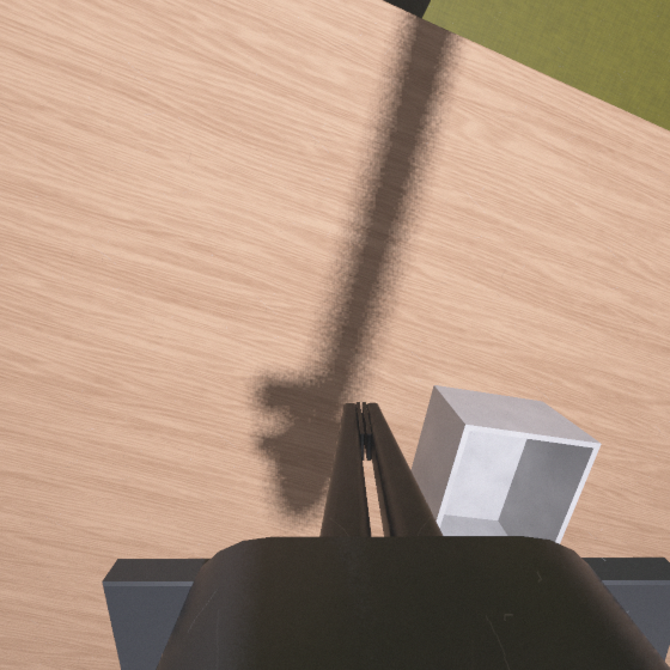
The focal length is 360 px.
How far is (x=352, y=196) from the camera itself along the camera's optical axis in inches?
12.67

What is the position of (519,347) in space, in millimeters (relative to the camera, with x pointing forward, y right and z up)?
(369, 191, -13)

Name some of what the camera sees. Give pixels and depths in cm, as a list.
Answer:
- bin (500, 466): 40.2 cm

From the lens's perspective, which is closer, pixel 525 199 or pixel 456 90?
pixel 456 90

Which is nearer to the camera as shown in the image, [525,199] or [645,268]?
[525,199]

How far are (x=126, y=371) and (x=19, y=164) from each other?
0.646 ft

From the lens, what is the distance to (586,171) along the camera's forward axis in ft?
1.072

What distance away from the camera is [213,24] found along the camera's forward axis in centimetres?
28.3

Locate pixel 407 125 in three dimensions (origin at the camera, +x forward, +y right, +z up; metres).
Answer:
(0.309, 0.063, 0.182)

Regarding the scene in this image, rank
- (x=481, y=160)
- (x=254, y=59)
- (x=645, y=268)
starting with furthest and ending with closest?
(x=645, y=268), (x=481, y=160), (x=254, y=59)

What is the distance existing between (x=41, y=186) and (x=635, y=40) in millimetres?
1519

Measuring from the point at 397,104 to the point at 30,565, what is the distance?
2.032 ft

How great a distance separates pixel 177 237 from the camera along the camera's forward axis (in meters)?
0.323

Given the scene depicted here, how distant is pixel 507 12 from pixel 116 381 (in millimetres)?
1341

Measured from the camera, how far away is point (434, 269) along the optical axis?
343mm

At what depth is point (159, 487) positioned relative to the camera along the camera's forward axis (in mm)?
390

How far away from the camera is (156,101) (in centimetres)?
29.4

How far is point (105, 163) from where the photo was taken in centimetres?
30.5
